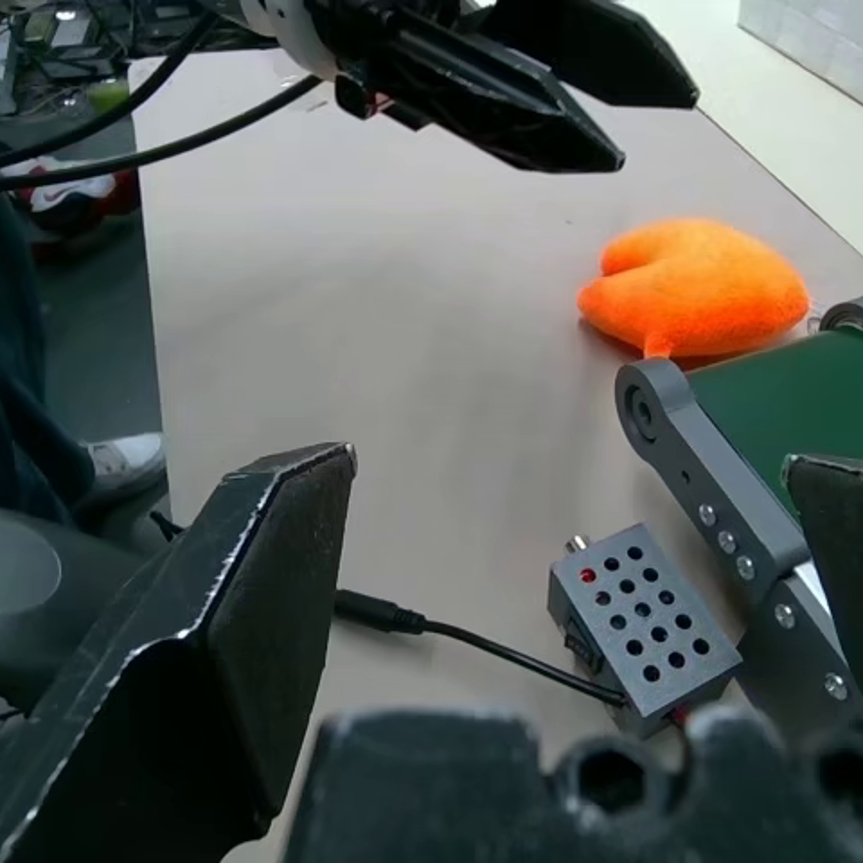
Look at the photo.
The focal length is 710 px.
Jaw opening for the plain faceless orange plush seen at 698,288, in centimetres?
Around 10.3 cm, I'd say.
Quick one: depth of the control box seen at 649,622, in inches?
8.9 in from the camera.
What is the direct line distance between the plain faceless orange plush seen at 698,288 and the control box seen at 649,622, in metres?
Roughly 0.162 m.
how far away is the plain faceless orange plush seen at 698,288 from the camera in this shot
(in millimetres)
It's roughly 320 mm from the lens.
